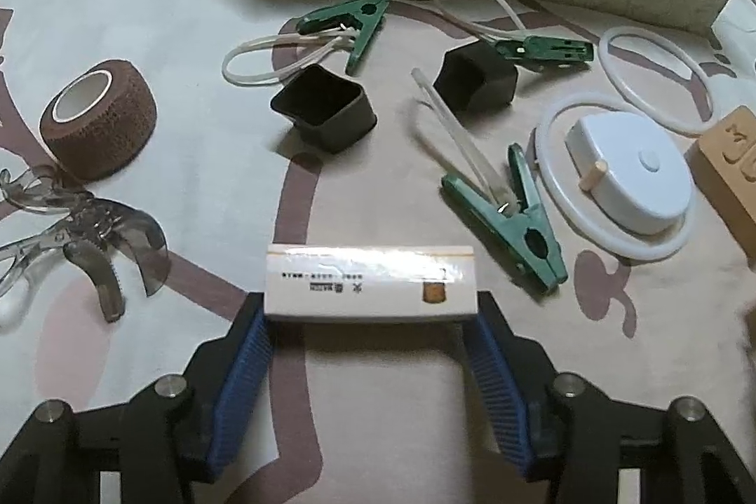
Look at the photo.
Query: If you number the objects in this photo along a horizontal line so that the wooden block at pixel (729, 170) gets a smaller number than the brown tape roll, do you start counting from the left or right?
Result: Right.
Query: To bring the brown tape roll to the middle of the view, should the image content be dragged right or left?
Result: Right.
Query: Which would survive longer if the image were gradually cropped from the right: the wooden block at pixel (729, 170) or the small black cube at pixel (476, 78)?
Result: The small black cube.
